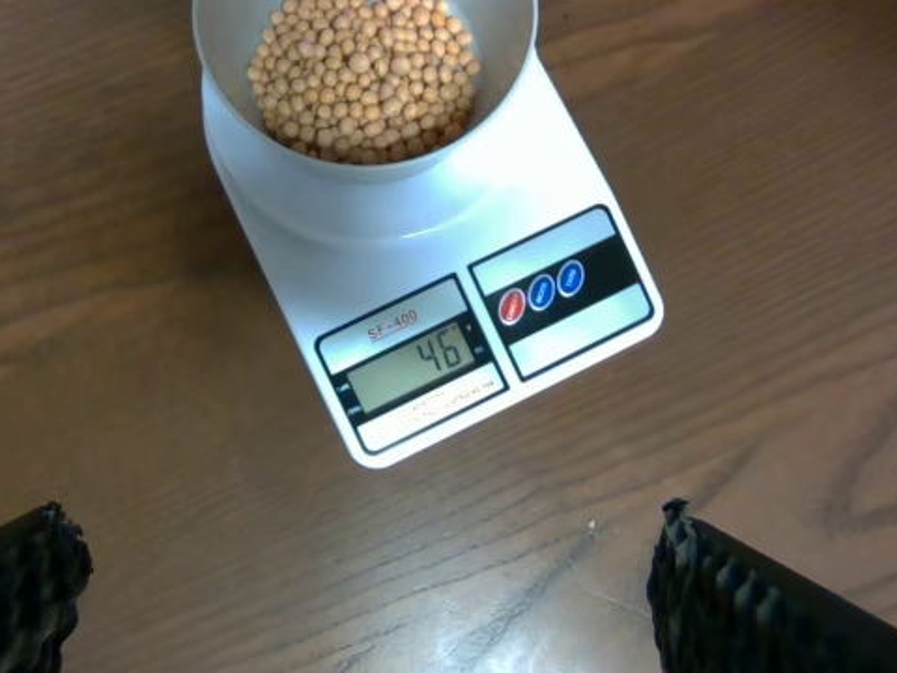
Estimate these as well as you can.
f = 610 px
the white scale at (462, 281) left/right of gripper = Right
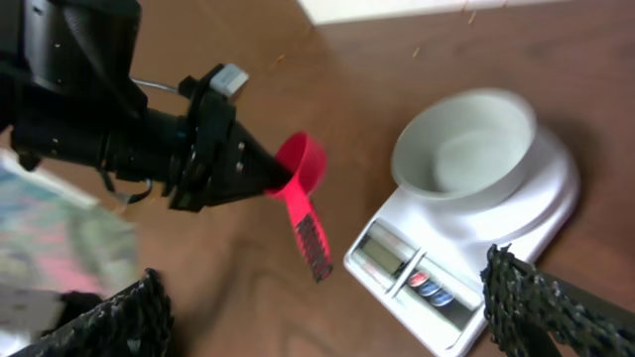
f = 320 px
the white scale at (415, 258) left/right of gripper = Right
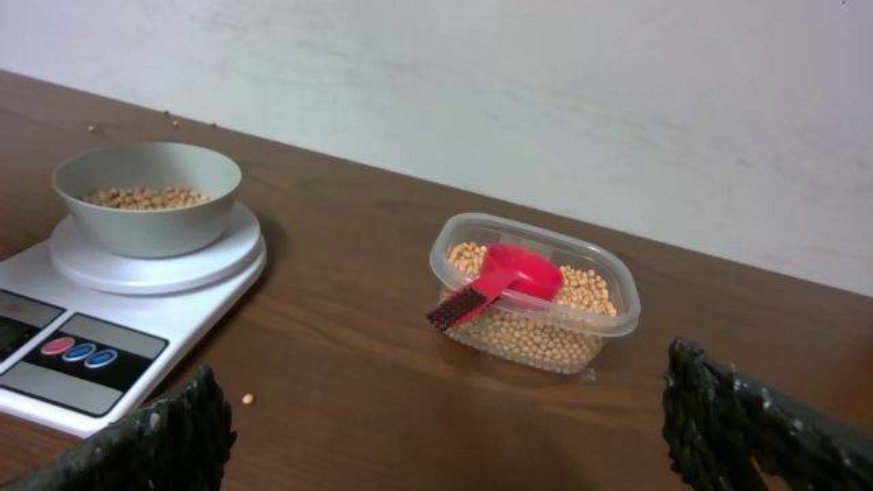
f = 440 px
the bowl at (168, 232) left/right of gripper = Left
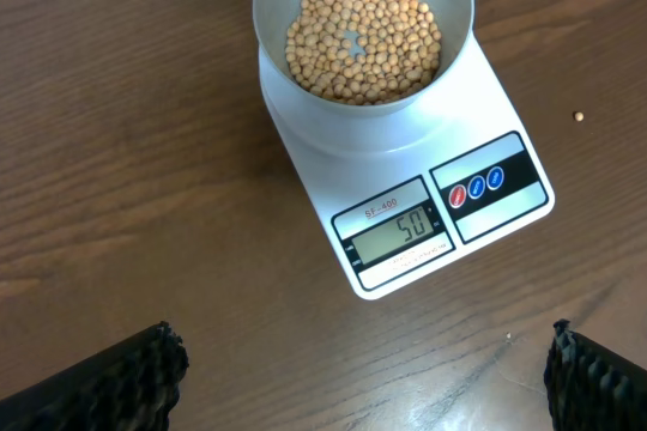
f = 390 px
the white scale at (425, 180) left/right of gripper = Right
